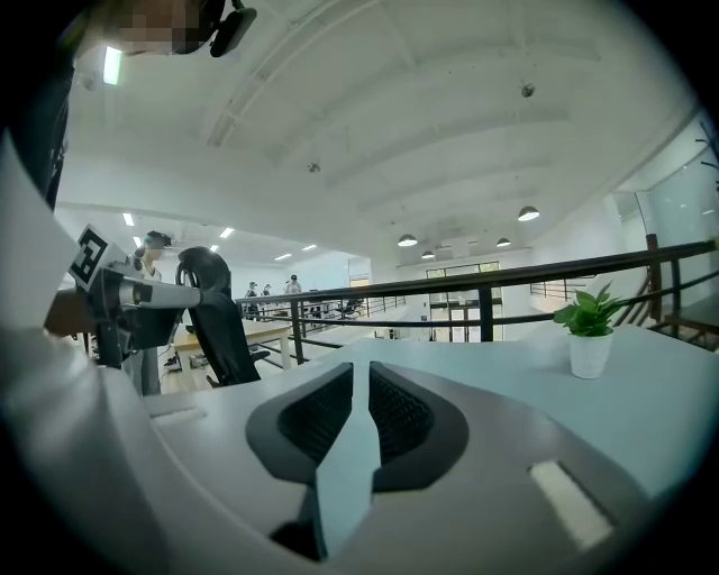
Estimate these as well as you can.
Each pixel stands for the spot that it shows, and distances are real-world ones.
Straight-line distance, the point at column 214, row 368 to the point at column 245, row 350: 42 cm.
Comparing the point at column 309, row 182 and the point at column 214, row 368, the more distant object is the point at column 309, row 182.
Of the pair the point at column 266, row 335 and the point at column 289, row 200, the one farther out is the point at column 289, row 200.
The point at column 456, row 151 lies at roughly 257 cm from the camera.
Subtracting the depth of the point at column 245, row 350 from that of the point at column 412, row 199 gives 383 cm.
